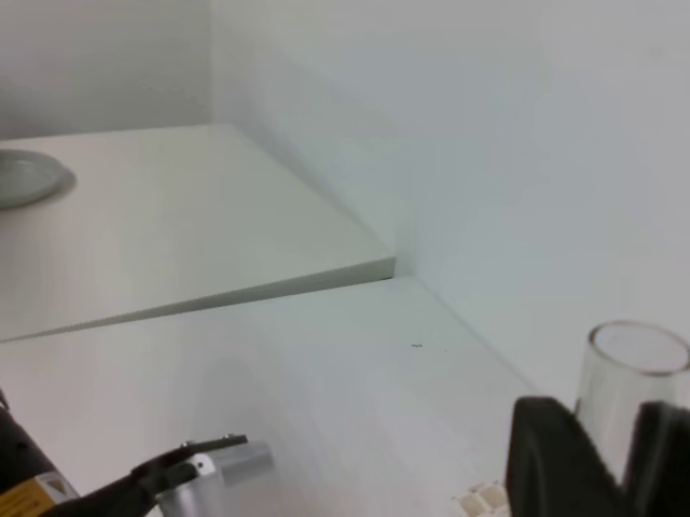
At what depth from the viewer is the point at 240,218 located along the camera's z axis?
1011mm

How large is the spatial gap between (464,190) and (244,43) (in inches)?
29.53

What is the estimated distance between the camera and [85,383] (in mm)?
632

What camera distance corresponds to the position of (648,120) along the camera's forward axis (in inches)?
20.38

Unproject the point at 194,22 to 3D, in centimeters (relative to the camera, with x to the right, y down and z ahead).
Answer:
(-30.6, -56.1, 145.0)

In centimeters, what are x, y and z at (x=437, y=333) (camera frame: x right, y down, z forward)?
(11.9, 6.4, 75.4)

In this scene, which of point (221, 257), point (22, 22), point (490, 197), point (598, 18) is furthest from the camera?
point (22, 22)

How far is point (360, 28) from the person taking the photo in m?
0.894

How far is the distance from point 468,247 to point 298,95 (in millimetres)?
505

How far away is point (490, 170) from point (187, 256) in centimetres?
42.3

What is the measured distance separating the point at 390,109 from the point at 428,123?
87 mm

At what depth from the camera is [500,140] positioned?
679mm

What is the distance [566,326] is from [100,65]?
1.199 metres

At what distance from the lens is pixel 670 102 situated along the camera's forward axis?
499 mm

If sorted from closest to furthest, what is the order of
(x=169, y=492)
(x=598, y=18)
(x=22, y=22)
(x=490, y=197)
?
1. (x=169, y=492)
2. (x=598, y=18)
3. (x=490, y=197)
4. (x=22, y=22)

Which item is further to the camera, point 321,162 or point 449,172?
point 321,162

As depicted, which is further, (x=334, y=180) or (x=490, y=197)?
(x=334, y=180)

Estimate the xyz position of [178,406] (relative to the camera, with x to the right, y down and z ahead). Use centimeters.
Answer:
(-14.5, 12.1, 61.4)

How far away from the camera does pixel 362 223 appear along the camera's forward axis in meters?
0.989

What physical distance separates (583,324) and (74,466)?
0.462 m

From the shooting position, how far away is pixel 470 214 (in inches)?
29.34

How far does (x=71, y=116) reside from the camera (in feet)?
4.857

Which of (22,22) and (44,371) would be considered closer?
(44,371)
